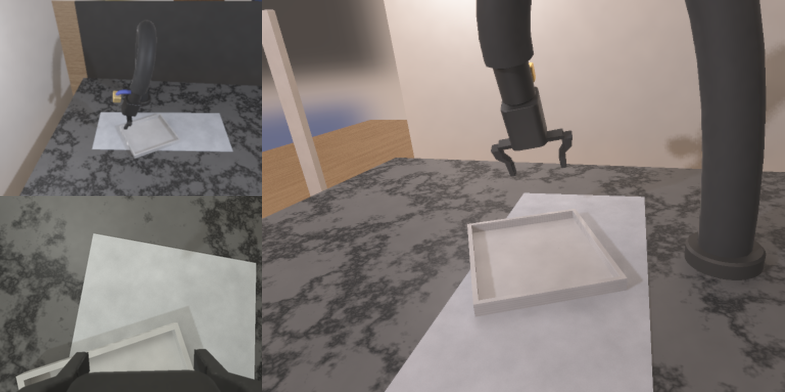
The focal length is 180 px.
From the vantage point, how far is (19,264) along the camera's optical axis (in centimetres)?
21.8

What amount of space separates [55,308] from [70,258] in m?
0.064

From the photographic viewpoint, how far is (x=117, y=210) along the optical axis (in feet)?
0.789

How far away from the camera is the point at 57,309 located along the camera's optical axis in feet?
0.697

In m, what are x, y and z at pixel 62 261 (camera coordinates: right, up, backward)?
(-0.084, 0.040, -0.222)

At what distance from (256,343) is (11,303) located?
0.306 meters

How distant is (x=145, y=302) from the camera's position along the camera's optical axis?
22.1 centimetres

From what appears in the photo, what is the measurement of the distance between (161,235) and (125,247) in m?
0.052

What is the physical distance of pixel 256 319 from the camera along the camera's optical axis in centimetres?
23.1

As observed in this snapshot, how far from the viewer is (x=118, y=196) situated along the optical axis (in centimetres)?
24.4

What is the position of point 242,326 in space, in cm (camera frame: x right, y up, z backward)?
(14.5, -4.2, -22.6)

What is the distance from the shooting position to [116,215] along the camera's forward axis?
239 millimetres

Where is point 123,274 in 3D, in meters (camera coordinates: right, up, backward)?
(-0.009, 0.024, -0.225)

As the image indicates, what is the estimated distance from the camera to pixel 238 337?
22.3 centimetres

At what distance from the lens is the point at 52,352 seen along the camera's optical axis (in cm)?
20.4

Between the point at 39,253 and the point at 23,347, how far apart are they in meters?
0.111
